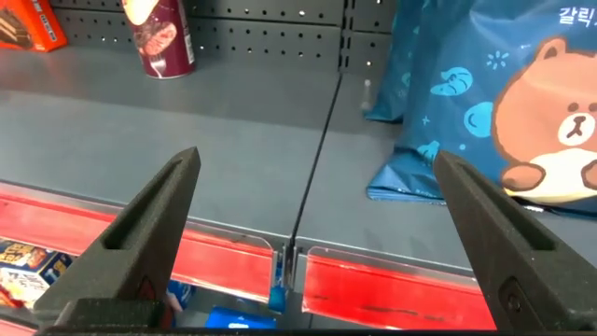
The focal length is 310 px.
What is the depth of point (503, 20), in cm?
17.0
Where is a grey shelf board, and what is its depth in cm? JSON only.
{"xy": [98, 121], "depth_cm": 31.4}
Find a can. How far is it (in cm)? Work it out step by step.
Pixel: (156, 17)
Edge pixels: (135, 42), (188, 29)
Span in pixels = √((188 − 135)² + (42 − 29)²) = 55 px
Actual span ≈ 6.5 cm
Depth = focal length × actual span / span in pixels = 310 × 6.5 / 55 = 36.6 cm
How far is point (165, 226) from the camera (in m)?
0.09
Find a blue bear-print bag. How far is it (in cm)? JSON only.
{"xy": [502, 93], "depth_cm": 17.7}
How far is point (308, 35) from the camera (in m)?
0.40
